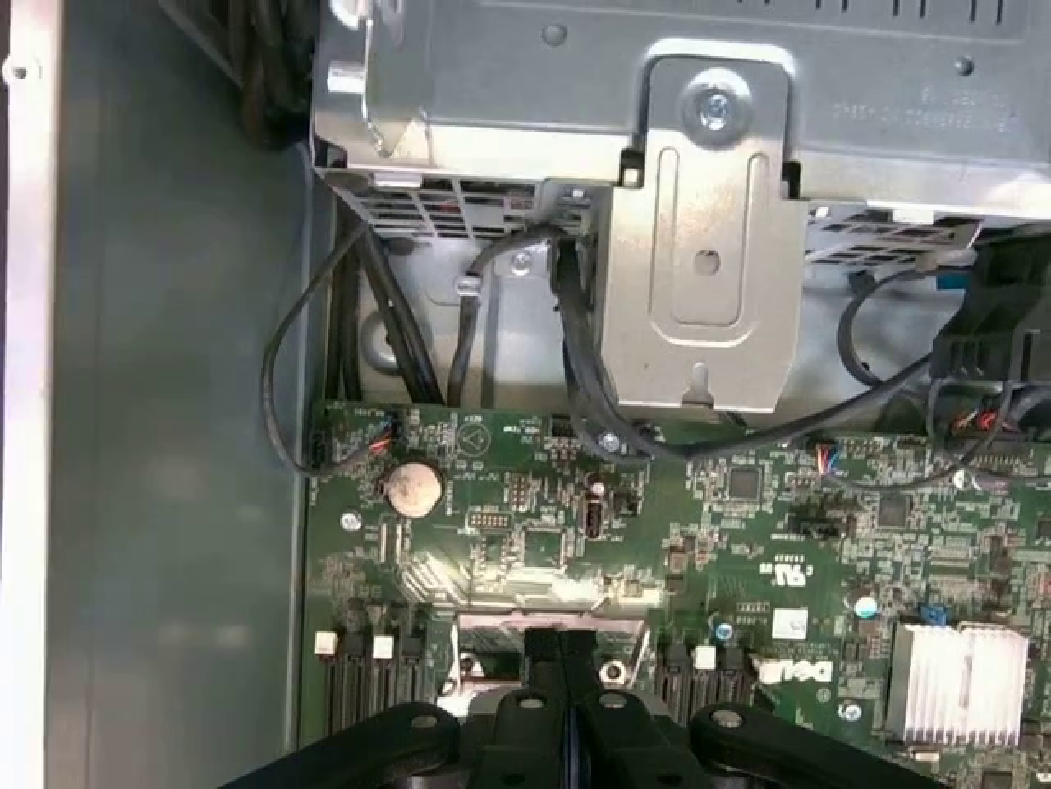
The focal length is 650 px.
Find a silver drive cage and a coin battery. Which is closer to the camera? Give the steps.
Silver drive cage: pixel (706, 247), depth ≈ 15.8 cm
Coin battery: pixel (411, 485), depth ≈ 23.7 cm
Compare the depths: 15.8 < 23.7
Answer: silver drive cage
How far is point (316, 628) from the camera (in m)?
0.245
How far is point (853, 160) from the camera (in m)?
0.159
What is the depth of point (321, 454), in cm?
23.3
